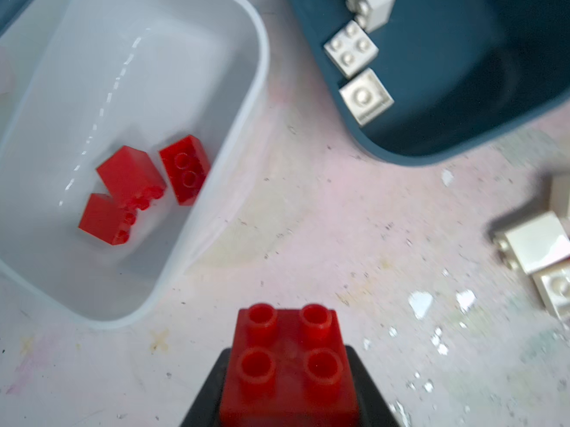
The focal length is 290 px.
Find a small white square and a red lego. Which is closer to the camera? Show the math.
Small white square: at (349, 49), depth ~ 24.6 cm
Red lego: at (289, 382), depth ~ 7.1 cm
Depths: 7.1 < 24.6
Closer to the camera: red lego
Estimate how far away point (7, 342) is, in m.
0.283
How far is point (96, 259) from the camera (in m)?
0.271
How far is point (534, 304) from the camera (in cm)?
23.2
